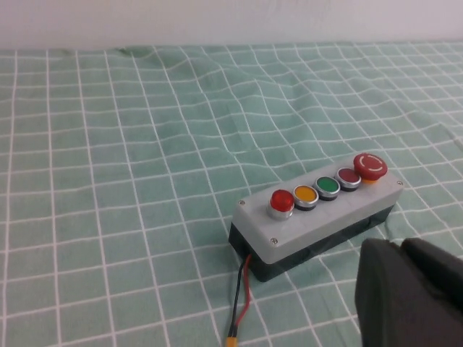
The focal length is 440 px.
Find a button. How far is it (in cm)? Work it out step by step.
Location: (306, 195)
Edges: (294, 198), (317, 198)
Span in the image = 317 - 294 = 23 px
True span ≈ 2.6 cm
Distance from the camera = focal length × true span / span in the image = 440 × 2.6 / 23 = 49.7 cm
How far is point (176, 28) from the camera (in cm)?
79.7
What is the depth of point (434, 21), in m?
0.96
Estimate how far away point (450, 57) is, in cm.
92.2
